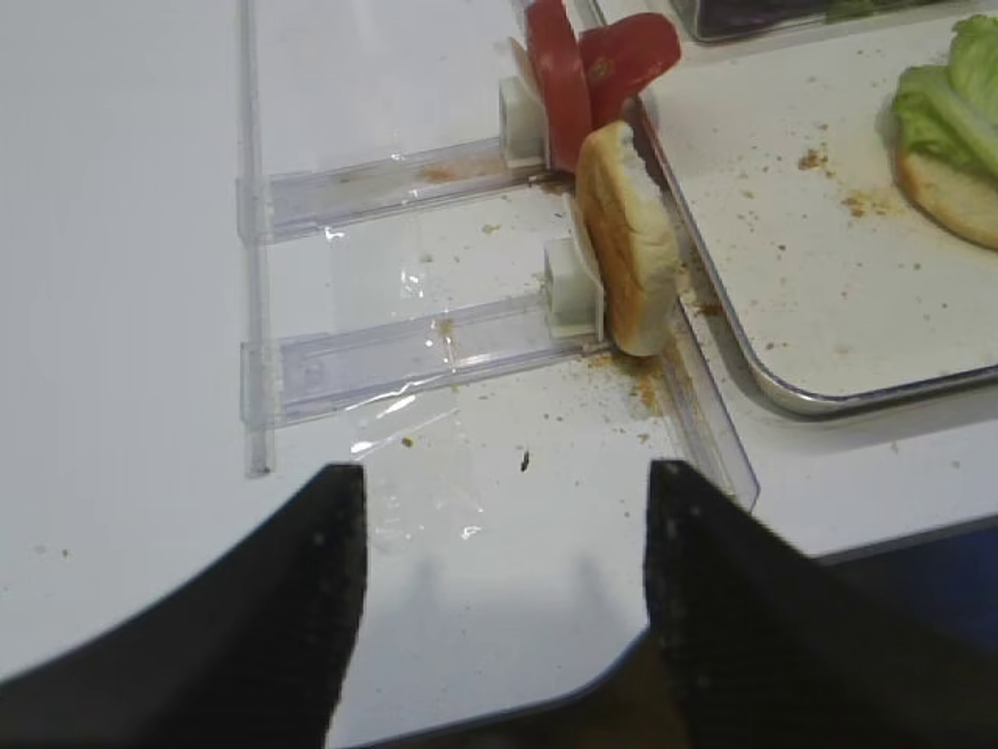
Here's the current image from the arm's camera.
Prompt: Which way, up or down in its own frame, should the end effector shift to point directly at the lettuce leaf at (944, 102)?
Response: In the tool frame, pointing straight at the lettuce leaf at (944, 102) requires the gripper to move up.

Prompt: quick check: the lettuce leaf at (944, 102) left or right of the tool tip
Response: To grasp the lettuce leaf at (944, 102), the jaws have to slide right.

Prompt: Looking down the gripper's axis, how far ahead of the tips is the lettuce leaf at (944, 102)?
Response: The gripper's remaining advance to be level with the lettuce leaf at (944, 102) is 22.0cm.

